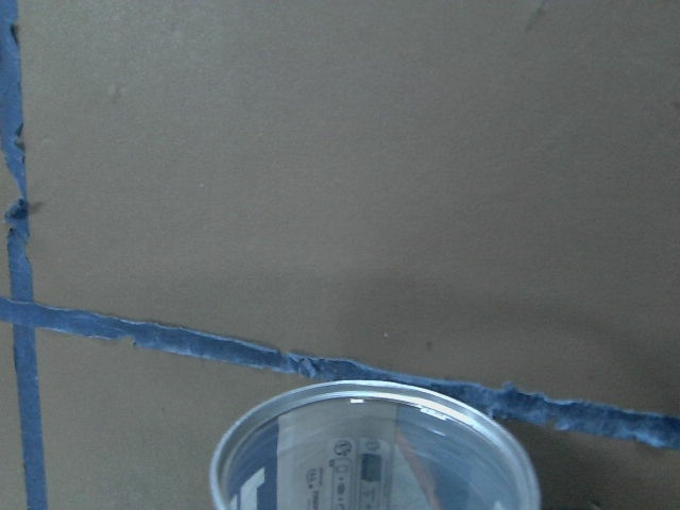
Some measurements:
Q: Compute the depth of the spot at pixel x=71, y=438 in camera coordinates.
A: 18.8 cm
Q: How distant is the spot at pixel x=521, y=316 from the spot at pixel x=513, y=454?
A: 3.7 cm
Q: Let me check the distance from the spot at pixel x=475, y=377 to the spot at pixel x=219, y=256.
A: 8.7 cm
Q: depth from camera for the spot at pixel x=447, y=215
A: 13.9 cm
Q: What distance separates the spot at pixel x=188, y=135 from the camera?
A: 15.3 cm
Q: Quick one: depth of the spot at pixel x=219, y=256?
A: 15.8 cm
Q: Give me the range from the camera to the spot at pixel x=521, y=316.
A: 13.9 cm
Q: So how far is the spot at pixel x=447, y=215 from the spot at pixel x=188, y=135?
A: 8.3 cm
